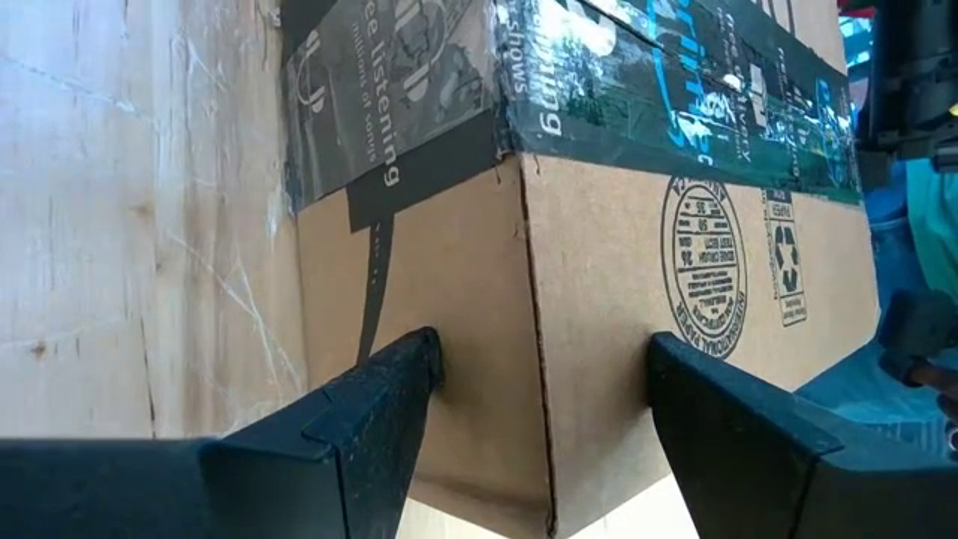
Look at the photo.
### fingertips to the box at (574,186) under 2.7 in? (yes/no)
Yes

